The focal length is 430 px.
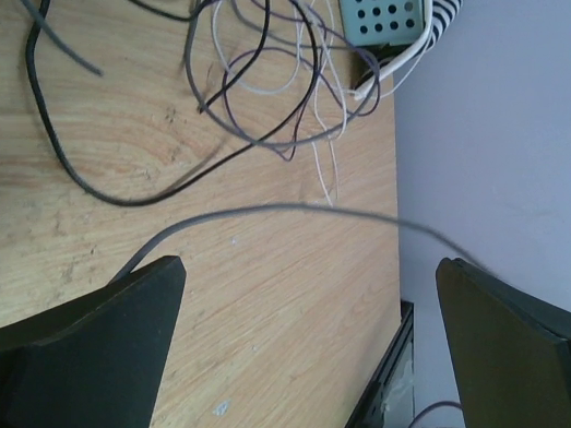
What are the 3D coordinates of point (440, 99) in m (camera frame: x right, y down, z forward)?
(0.233, -0.172, 0.634)

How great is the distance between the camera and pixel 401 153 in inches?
26.82

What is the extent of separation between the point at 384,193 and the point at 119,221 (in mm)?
430

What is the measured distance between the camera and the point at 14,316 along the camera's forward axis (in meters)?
0.161

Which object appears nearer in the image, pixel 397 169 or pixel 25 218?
pixel 25 218

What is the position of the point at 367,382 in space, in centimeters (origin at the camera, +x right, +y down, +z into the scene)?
(10.5, 21.7, 54.1)

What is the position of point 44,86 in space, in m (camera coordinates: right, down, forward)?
(-0.093, -0.049, 0.169)

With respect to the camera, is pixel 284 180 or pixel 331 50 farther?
pixel 331 50

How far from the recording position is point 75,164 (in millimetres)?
181

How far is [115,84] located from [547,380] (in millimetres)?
196

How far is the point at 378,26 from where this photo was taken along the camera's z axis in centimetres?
40.8

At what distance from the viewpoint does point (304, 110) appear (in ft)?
1.187

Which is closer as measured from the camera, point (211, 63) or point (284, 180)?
point (211, 63)

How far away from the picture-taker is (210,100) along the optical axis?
0.248 metres

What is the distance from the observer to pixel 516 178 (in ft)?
2.006

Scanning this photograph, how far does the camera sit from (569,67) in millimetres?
547

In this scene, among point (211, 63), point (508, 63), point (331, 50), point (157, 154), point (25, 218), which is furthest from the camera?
point (508, 63)

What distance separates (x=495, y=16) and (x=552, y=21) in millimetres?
72

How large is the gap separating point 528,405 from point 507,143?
0.607 meters

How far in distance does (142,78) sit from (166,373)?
153 mm

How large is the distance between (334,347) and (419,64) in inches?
17.26

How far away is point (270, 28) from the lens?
12.21 inches

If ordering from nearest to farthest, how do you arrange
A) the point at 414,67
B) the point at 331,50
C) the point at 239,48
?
the point at 239,48 < the point at 331,50 < the point at 414,67
